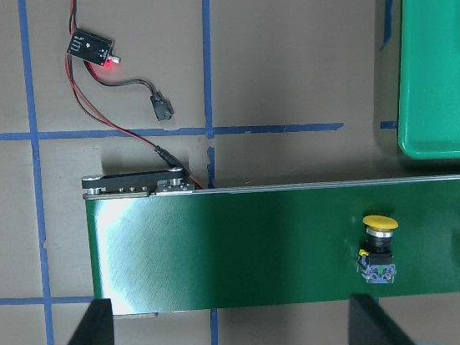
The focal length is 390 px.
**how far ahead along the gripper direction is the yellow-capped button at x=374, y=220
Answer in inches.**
Approximately 12.2 in

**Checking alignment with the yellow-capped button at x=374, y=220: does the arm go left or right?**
Right

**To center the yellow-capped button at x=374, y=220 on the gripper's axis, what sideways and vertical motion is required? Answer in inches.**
7.9 in right, 1.8 in down

